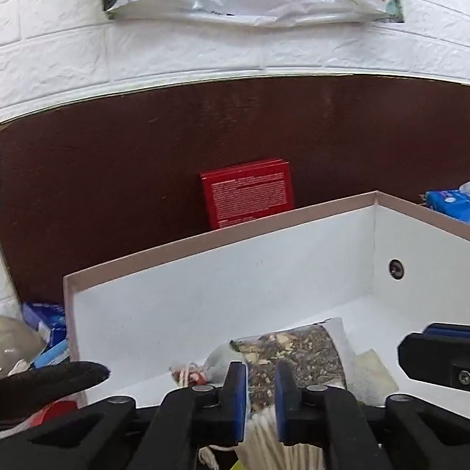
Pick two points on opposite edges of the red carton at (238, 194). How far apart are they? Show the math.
True size: about 9.5 cm
Opposite edges: (205, 201), (292, 184)
Size in pixels = sqrt((292 - 205)^2 + (201 - 184)^2) = 89 px
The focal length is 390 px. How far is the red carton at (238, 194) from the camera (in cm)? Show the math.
Depth = focal length * true size / size in pixels = 390 * 9.5 / 89 = 41.6 cm
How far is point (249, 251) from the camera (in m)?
0.299
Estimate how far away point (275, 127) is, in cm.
42.2
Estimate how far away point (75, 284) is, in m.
0.244
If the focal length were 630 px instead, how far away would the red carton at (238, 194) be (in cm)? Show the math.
Depth = focal length * true size / size in pixels = 630 * 9.5 / 89 = 67.2 cm
